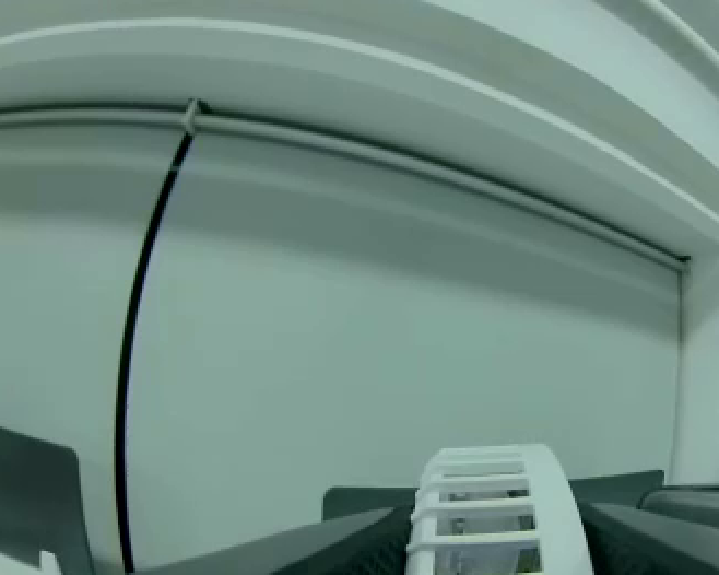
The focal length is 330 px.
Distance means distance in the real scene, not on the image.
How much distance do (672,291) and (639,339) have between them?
302 mm

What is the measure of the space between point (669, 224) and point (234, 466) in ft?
4.649

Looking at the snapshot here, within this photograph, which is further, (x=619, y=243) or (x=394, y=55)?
(x=619, y=243)

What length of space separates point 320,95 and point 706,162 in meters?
1.170

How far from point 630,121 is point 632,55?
0.258 metres

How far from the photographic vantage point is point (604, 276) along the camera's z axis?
0.868 metres

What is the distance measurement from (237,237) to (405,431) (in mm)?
607

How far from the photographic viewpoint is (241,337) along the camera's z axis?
2.547 ft

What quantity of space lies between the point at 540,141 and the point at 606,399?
0.783 metres

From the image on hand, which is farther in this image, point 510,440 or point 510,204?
point 510,204

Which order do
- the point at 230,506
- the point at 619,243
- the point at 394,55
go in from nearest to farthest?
the point at 230,506, the point at 394,55, the point at 619,243

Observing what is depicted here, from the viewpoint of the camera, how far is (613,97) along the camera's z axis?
0.679m

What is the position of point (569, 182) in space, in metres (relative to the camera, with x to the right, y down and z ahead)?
(0.562, -0.324, 0.799)

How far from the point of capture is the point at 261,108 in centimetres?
87.0

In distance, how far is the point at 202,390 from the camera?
2.445ft

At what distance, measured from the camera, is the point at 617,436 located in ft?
2.417

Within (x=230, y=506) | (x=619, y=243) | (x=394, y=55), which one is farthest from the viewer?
(x=619, y=243)

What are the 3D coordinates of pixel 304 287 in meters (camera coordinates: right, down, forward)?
(-0.127, -0.001, 0.811)

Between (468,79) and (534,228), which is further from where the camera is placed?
(534,228)

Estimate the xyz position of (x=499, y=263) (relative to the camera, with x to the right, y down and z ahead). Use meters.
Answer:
(0.373, -0.075, 0.853)

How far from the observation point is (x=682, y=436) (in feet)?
2.311

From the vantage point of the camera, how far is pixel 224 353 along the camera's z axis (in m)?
0.767

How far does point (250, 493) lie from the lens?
0.692 meters
